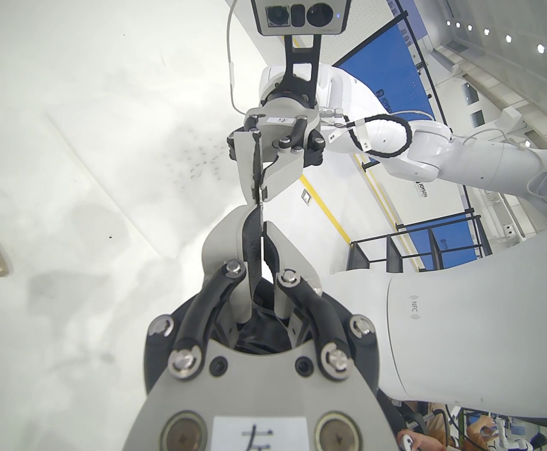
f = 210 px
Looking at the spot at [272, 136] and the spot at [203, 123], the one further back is the spot at [203, 123].
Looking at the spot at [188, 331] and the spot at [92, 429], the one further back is the spot at [92, 429].
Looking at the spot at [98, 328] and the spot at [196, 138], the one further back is the spot at [196, 138].
